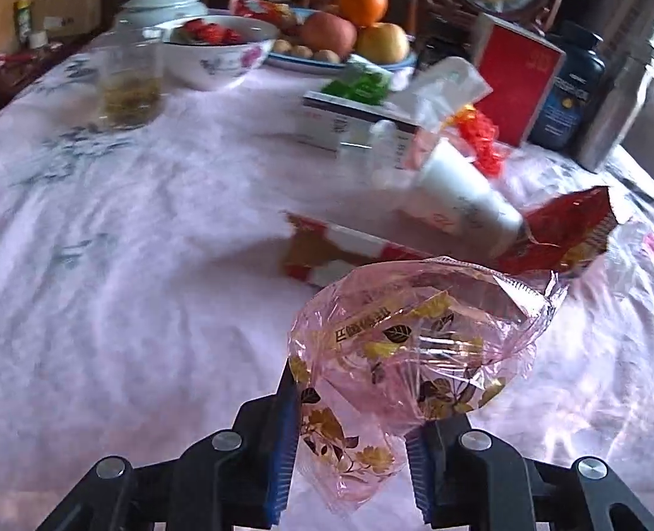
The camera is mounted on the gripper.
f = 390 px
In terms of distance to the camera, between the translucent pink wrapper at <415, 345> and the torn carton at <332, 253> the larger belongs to the torn carton.
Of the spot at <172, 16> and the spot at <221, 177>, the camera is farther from the spot at <172, 16>.
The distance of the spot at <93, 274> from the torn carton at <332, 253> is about 0.147 m.
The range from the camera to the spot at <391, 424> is 0.091 m.
